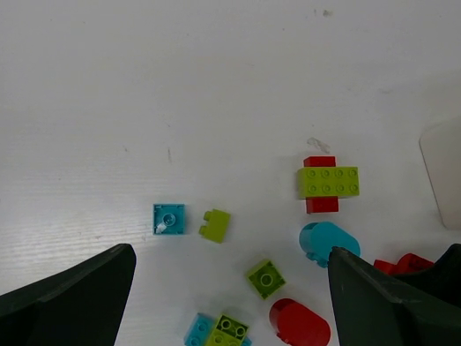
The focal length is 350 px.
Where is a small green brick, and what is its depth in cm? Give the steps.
Pixel: (323, 181)
Opposite edges: (299, 182), (358, 180)
Apparent size = √((358 - 299)² + (182 - 180)²) = 59 px
Actual size ≈ 6.5 cm
Depth = focal length × actual size / apparent size = 350 × 6.5 / 59 = 38.6 cm
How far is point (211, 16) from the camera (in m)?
0.40
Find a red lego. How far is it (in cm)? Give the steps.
Pixel: (299, 327)
Opposite edges: (271, 308), (326, 345)
Apparent size = √((326 - 271)² + (345 - 308)²) = 66 px
Actual size ≈ 6.9 cm
Depth = focal length × actual size / apparent size = 350 × 6.9 / 66 = 36.6 cm
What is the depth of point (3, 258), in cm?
33.8
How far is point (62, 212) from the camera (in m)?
0.35
